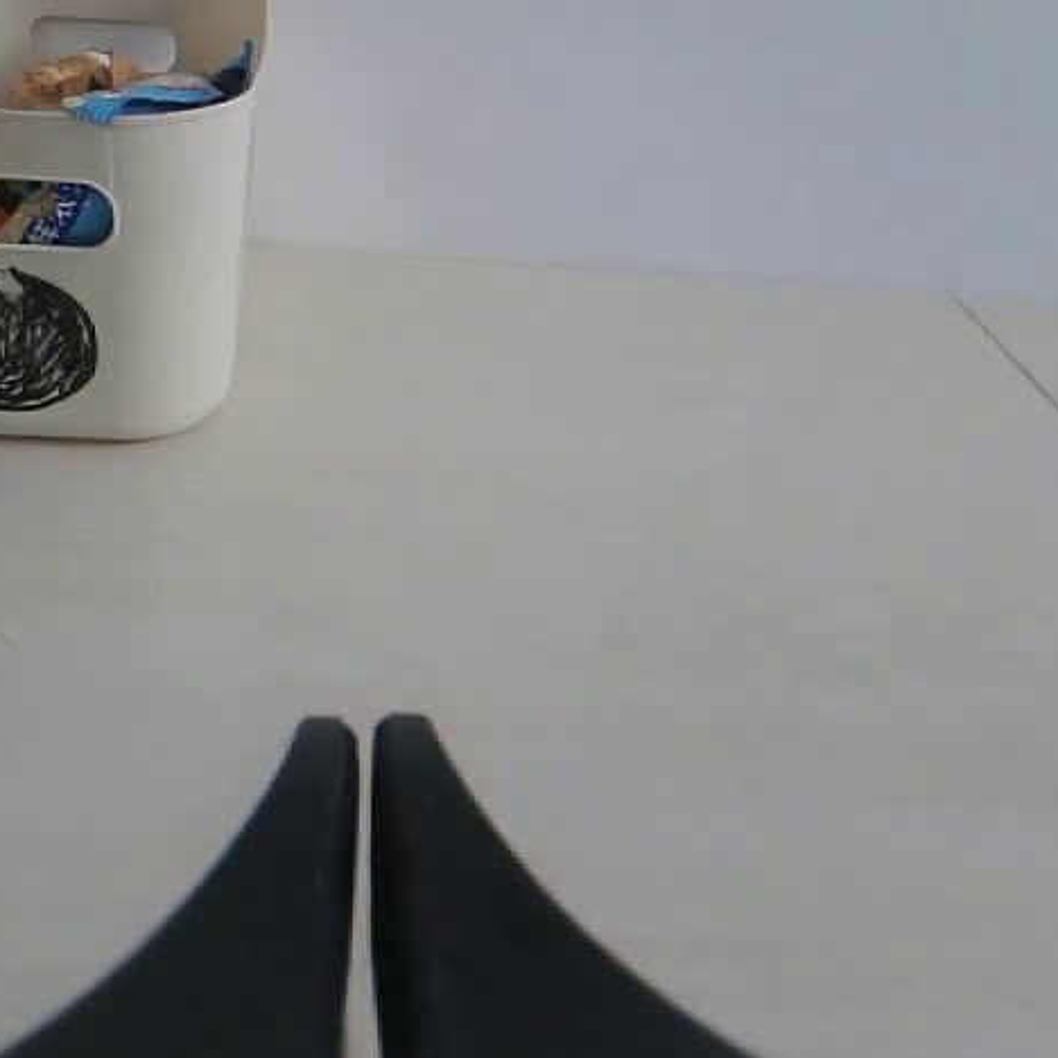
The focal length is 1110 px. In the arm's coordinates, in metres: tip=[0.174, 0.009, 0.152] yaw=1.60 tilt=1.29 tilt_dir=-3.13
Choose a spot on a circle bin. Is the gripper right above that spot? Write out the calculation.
Circle bin: pixel (10, 342)
Where the gripper would land: below the image
Error right in the image ≈ -0.135 m
Error up in the image ≈ 0.311 m
Image right, in the arm's axes = (cos(yaw), sin(yaw)) = (cos(1.60), sin(1.60)) = (-0.029, 1.000)
Image up, in the arm's axes = (-sin(yaw), cos(yaw)) = (-1.000, -0.029)
Move = error right × image right + error up × image up = -0.135 × (-0.029, 1.000) + 0.311 × (-1.000, -0.029) = (-0.307, -0.144) m
New position = tip + move = (0.174, 0.009) + (-0.307, -0.144) = (-0.133, -0.135) m
Distance to move = √((-0.307)² + (-0.144)²) = 0.339 m
Lined up (within 0.02 m)? 0.339 ≥ 0.02, so no
